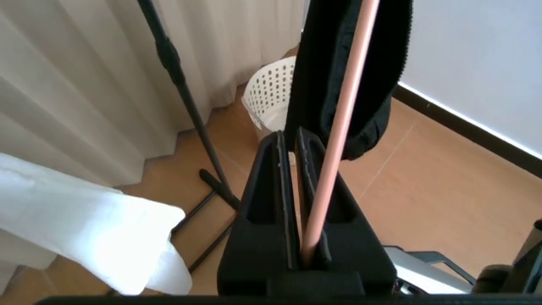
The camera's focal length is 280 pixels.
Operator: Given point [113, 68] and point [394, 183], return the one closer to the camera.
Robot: Point [113, 68] is closer.
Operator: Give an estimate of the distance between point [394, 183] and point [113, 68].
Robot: That's roughly 1.17m.
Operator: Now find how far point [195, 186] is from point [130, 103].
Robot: I'd say 0.46m.
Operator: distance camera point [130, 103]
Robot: Roughly 0.97m.
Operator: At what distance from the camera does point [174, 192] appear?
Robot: Estimated at 1.24m.
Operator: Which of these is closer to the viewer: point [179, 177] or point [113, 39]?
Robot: Going with point [113, 39].
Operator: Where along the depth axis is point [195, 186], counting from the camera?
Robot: It's 1.25m away.
